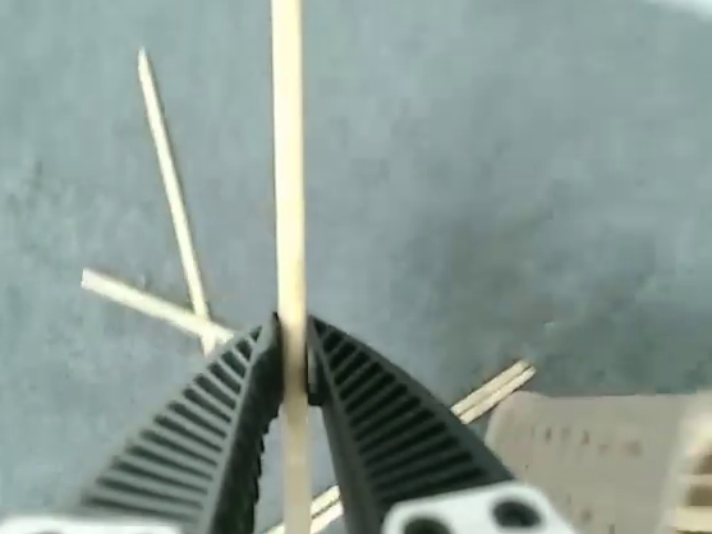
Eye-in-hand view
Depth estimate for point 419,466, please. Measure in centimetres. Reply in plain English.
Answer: The distance between the lens and point 419,466 is 8.7 cm.
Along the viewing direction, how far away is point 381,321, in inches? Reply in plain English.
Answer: Looking through the camera, point 381,321 is about 13.1 in away.
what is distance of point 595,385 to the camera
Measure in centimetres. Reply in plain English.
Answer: Measured from the camera, point 595,385 is 33.9 cm away.
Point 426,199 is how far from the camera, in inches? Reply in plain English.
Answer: Point 426,199 appears at a camera distance of 14.0 in.
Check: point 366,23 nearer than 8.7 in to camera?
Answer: no
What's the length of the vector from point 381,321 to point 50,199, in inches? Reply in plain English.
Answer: The actual distance between point 381,321 and point 50,199 is close to 7.9 in.
